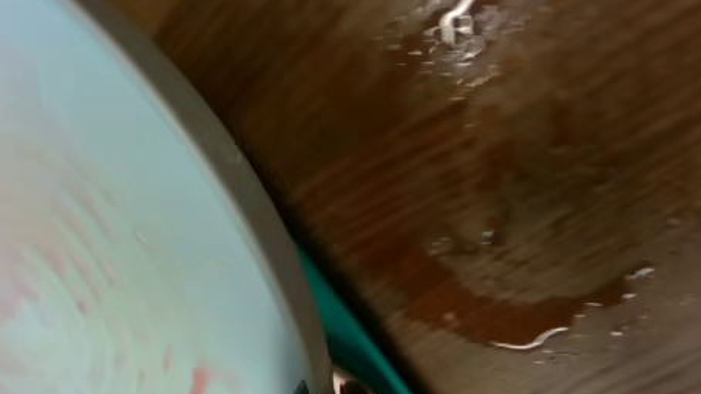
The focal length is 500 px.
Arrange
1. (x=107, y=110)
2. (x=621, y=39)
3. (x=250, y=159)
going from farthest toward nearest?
(x=250, y=159), (x=621, y=39), (x=107, y=110)

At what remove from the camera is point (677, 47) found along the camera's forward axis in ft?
0.71

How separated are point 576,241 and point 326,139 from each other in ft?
0.44

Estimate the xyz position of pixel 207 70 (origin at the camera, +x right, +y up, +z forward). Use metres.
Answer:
(-0.079, 0.069, 0.275)

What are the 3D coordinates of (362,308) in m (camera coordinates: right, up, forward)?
(0.006, -0.064, 0.285)

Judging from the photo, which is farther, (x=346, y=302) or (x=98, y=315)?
(x=346, y=302)

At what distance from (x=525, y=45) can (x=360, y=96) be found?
0.262ft

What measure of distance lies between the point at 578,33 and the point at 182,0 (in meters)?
0.20

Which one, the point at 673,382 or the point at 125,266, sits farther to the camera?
the point at 673,382

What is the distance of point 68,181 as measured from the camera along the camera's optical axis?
102mm

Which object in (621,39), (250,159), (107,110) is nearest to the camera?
(107,110)

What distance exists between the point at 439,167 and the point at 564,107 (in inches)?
2.46

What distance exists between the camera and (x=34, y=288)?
11.3 cm

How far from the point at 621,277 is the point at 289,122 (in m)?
0.18

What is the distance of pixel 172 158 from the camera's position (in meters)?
0.09

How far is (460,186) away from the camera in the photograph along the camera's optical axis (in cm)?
25.4

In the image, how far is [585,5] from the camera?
223mm

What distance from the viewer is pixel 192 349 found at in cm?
10.5

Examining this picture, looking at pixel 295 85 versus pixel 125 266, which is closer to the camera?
pixel 125 266

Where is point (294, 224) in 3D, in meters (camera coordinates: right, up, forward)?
(-0.032, -0.016, 0.283)

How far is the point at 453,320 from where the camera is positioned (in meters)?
0.27

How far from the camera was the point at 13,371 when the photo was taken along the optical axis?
0.12 meters

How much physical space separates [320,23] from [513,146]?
0.11m
